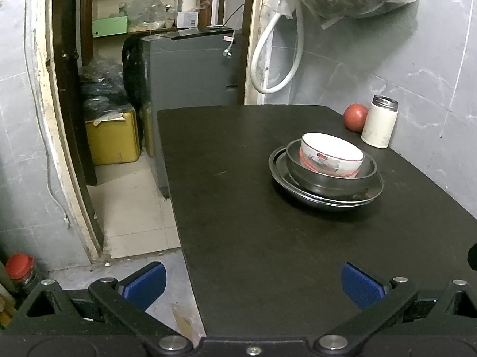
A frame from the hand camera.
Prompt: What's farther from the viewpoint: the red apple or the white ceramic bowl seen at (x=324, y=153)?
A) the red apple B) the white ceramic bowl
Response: A)

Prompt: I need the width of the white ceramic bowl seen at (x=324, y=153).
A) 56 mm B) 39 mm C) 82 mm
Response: C)

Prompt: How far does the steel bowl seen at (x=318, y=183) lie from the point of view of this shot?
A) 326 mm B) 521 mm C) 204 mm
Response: A)

